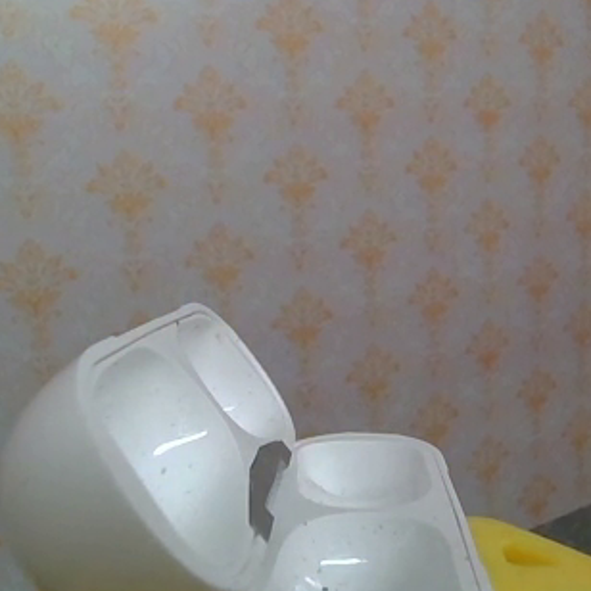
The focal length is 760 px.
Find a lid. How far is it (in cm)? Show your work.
Pixel: (189, 417)
Opposite edges: (135, 331), (262, 553)
Size in pixels = √((262 − 135)² + (553 − 331)²) = 256 px
Actual size ≈ 2.5 cm
Distance = focal length × actual size / size in pixels = 760 × 2.5 / 256 = 7.4 cm
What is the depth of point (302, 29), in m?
0.620
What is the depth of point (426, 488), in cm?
8.5
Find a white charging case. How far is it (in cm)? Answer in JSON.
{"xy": [162, 494], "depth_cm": 6.3}
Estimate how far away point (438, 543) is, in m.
0.069
